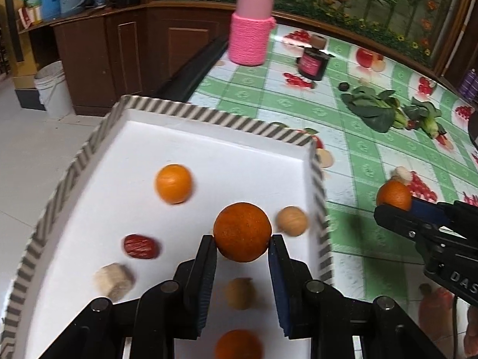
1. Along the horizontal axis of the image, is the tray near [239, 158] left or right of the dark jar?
left
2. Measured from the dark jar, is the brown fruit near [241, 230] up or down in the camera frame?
down
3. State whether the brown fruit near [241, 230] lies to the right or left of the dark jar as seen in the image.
left
